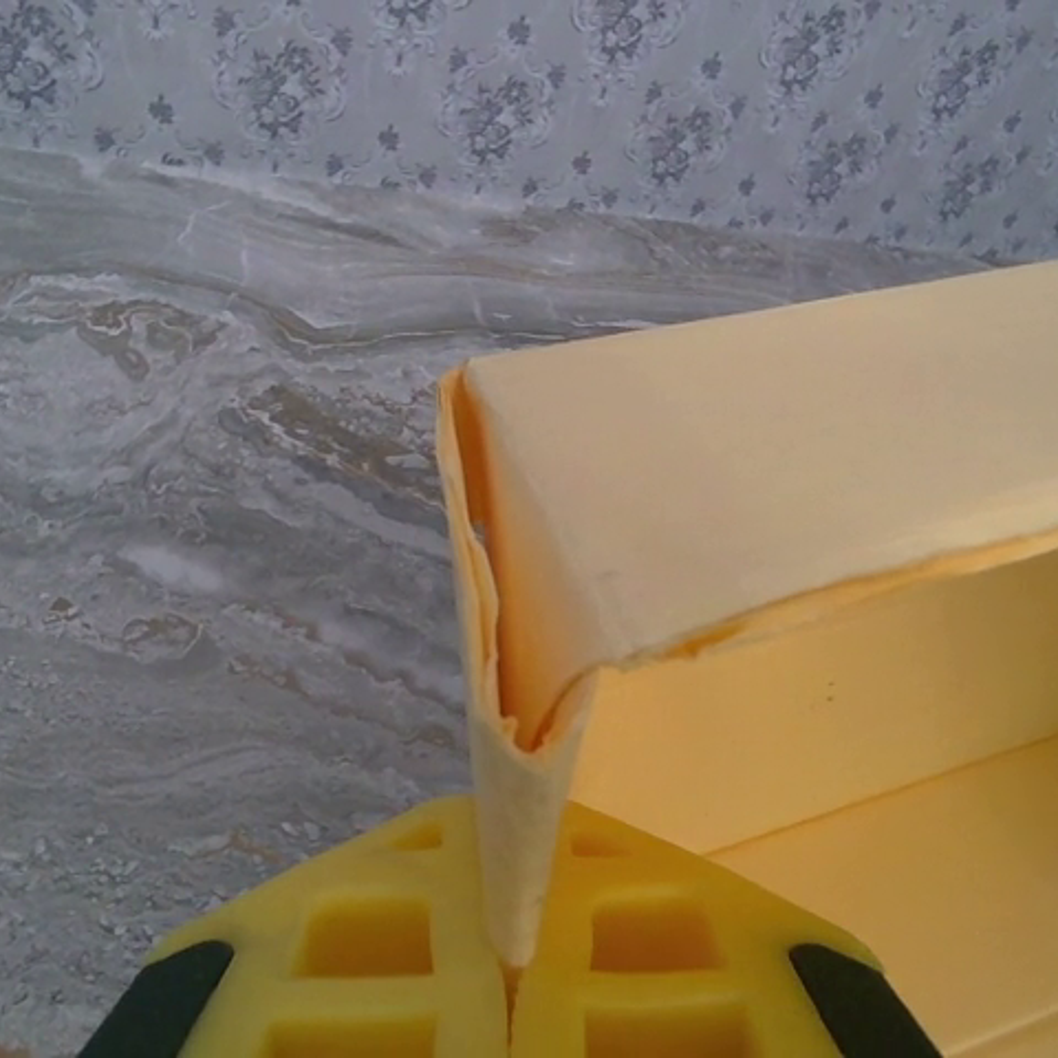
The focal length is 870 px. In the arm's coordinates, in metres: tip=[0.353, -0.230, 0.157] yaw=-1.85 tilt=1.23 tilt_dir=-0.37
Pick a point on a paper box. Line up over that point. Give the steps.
Paper box: at (825, 574)
Going straight down, the gripper lands at: (507, 855)
Gap right in the picture ~ 0.008 m
Gap up in the picture ~ -0.002 m
Picture right, in the arm's axes = (cos(yaw), sin(yaw)) = (cos(-1.85), sin(-1.85)) = (-0.276, -0.961)
Picture up, in the arm's axes = (-sin(yaw), cos(yaw)) = (0.961, -0.276)
Move = gap right * picture right + gap up * picture up = 0.008 * (-0.276, -0.961) + (-0.002) * (0.961, -0.276) = (-0.004, -0.007) m
New position = tip + move = (0.353, -0.230) + (-0.004, -0.007) = (0.349, -0.237) m
Length of the move = sqrt((-0.004)**2 + (-0.007)**2) = 0.008 m
Lined up to begin with (within 0.02 m)? 0.008 < 0.02, so yes
